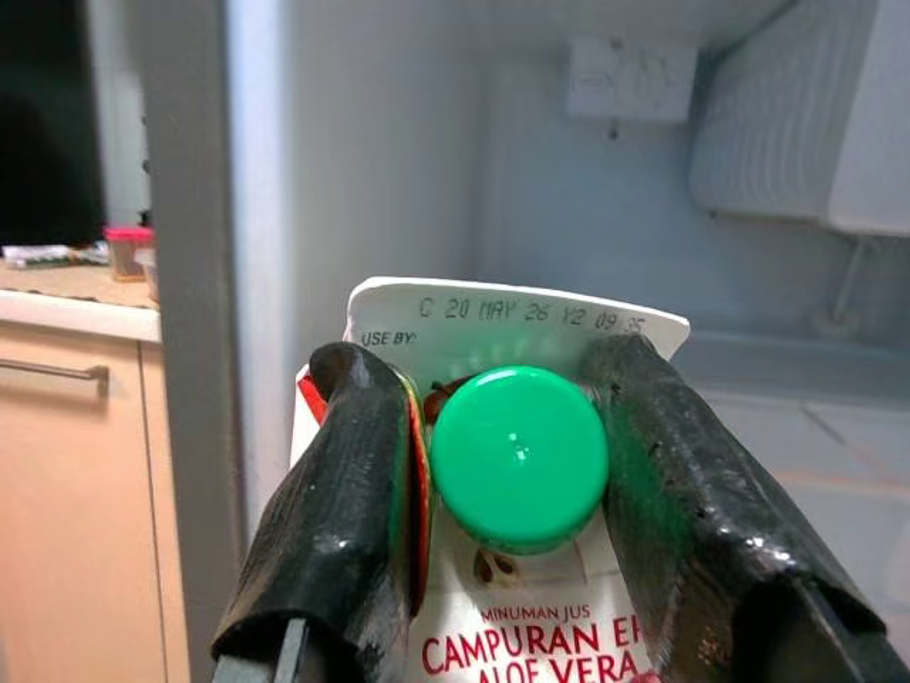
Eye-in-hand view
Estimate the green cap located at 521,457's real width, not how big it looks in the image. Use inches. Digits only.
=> 1.0
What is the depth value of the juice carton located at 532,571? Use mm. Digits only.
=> 91
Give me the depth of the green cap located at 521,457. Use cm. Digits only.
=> 8.3
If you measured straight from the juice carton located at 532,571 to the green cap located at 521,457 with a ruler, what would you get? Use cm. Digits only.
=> 2.2
